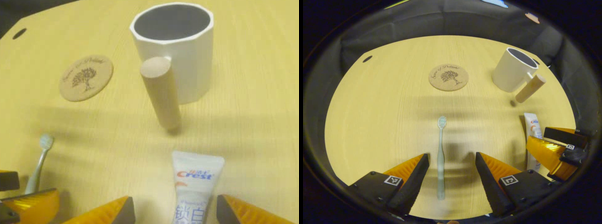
Does the white toothpaste tube seen at <186, 217> appear closer to the camera than the white cup seen at <174, 48> in this picture? True or false?
=> true
Is the separation between the point at <154, 78> and the camera under 310 millimeters? True or false?
=> true
Which of the point at <94, 105> and the point at <260, 171> is at the front, depth-wise?
=> the point at <260, 171>
Depth reading at the point at <296, 54>, in mm?
=> roughly 224 millimeters
depth of the point at <212, 215>
(Unit: mm)
=> roughly 154 millimeters
Report the depth value at the point at <124, 205>. (Unit: mm)
=> roughly 136 millimeters
